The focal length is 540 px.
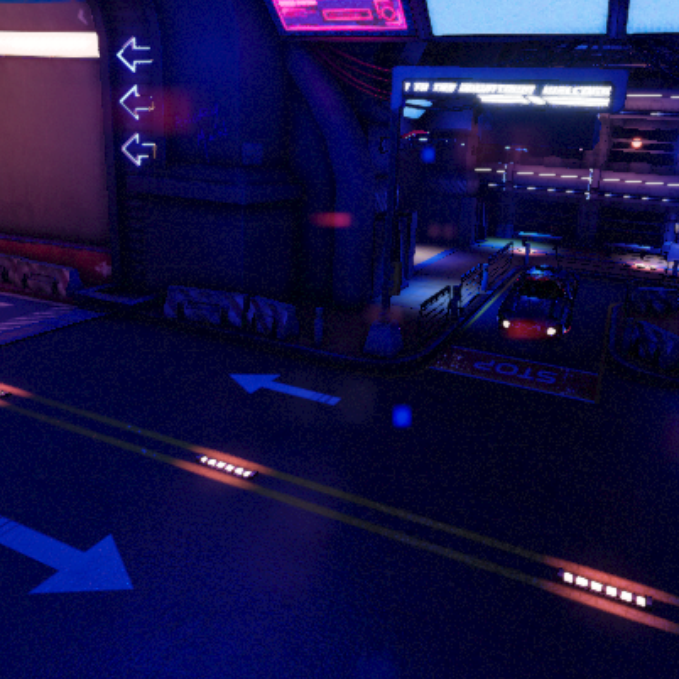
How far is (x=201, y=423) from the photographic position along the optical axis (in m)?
11.6

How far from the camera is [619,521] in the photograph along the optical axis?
336 inches

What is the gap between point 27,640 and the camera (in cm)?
709

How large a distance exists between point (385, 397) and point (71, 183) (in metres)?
14.7

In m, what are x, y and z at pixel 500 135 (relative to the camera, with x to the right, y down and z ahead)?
(3.67, -4.63, 11.37)

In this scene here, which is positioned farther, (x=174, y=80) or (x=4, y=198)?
(x=4, y=198)

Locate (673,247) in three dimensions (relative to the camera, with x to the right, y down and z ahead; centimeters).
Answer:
(1864, -511, 2739)

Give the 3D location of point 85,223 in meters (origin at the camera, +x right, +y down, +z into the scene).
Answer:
(-8.90, -4.31, 20.47)

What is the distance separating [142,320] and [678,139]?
28630mm

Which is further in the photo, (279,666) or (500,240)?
(500,240)

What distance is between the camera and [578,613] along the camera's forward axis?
699 cm

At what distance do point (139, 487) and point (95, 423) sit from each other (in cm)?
256

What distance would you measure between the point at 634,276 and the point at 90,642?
24257 mm

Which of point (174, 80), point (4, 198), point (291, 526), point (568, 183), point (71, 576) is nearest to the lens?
point (71, 576)

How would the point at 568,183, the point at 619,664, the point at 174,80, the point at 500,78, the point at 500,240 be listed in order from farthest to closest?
the point at 500,240, the point at 568,183, the point at 174,80, the point at 500,78, the point at 619,664

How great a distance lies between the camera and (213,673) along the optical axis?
6.58m

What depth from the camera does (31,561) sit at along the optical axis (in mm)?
8215

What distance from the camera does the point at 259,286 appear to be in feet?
57.2

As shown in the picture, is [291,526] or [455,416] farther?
[455,416]

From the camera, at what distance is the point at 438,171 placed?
98.6ft

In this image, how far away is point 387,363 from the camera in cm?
1396

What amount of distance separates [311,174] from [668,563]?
569 inches

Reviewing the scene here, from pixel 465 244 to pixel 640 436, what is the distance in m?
20.4
